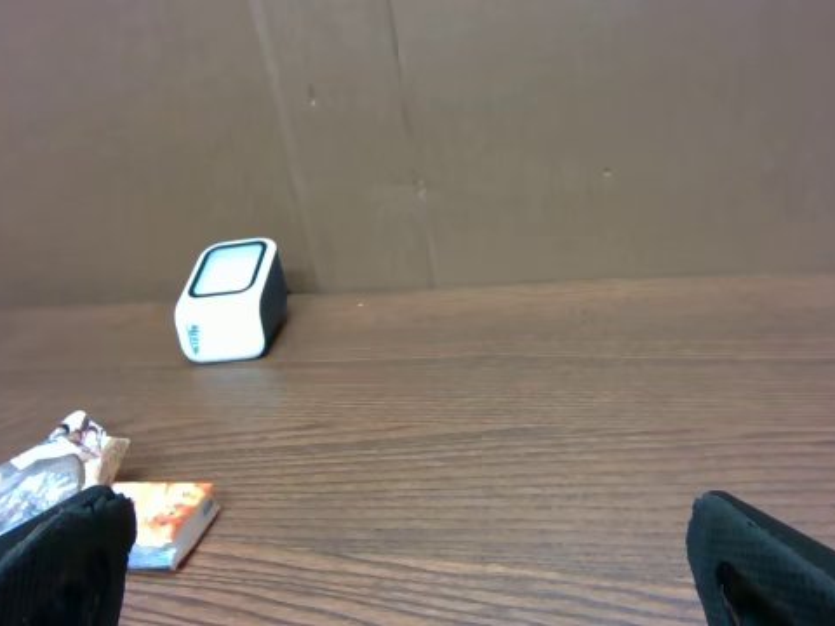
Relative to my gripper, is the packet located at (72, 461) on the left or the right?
left
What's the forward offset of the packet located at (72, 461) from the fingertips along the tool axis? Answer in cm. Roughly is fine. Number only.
24
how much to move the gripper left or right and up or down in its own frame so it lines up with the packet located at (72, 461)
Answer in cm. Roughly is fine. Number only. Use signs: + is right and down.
-25, 19
